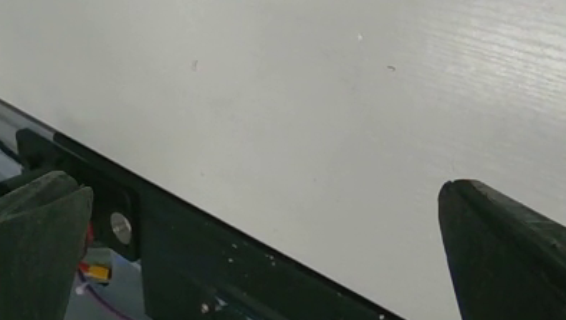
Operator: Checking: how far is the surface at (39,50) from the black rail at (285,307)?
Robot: Approximately 0.333 m.
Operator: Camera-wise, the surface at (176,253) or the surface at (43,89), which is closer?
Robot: The surface at (176,253).
